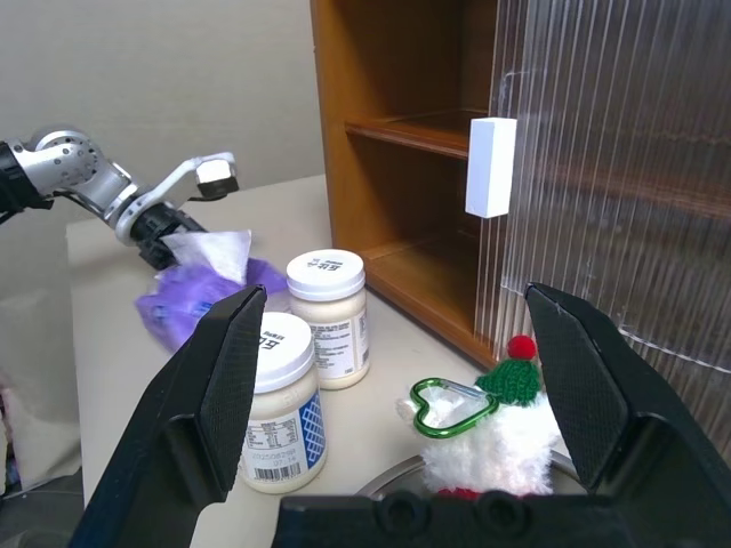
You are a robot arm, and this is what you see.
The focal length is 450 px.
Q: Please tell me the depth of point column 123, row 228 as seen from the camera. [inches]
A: Approximately 17.1 in.
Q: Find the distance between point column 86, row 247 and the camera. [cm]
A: Somewhere near 56.1 cm.
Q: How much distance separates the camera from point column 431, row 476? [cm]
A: It's roughly 18.5 cm from the lens.
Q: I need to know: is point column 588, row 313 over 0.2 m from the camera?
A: no
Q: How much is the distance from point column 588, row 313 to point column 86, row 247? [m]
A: The distance is about 0.614 m.
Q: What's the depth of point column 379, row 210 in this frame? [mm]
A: That's 447 mm.
